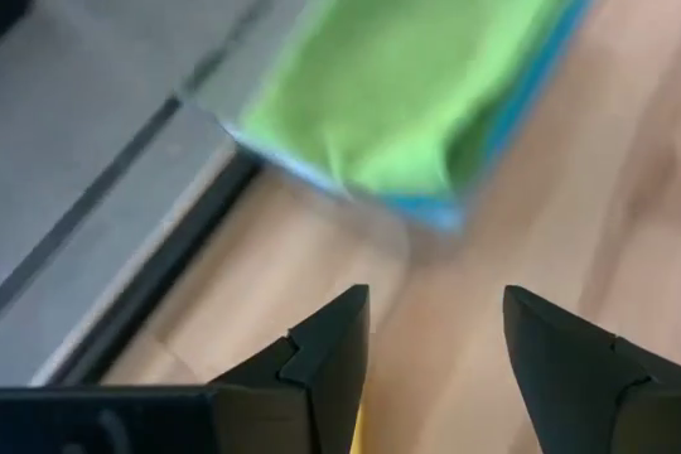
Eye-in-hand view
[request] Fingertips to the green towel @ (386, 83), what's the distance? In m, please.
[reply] 0.186 m, roughly.
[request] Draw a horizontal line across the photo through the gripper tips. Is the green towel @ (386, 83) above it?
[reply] Yes.
